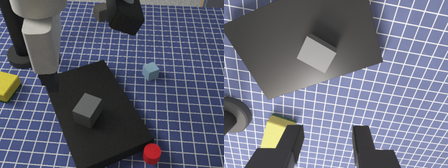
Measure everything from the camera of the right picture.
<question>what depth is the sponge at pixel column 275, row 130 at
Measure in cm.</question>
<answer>31.5 centimeters</answer>
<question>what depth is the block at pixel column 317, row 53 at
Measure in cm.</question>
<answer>20.7 centimeters</answer>
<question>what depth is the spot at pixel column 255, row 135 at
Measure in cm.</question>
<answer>36.4 centimeters</answer>
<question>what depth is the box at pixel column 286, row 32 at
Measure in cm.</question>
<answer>22.9 centimeters</answer>
